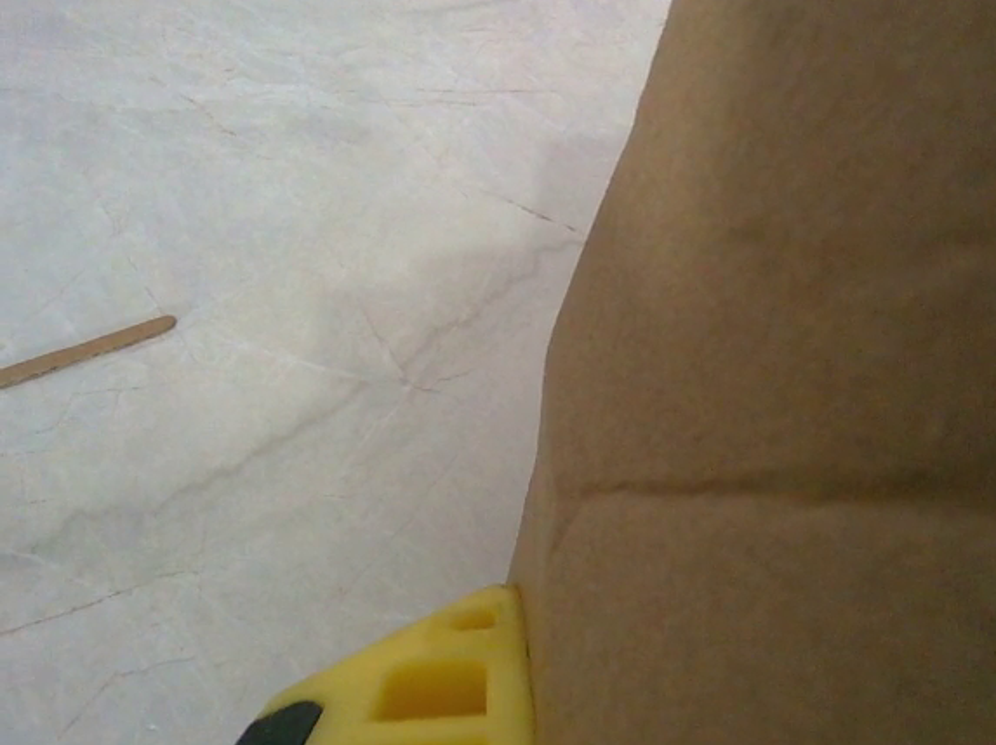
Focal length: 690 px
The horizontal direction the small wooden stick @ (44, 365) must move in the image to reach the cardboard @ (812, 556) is right.
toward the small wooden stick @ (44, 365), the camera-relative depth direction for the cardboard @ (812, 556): farther
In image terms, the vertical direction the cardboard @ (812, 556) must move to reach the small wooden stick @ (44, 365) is up.
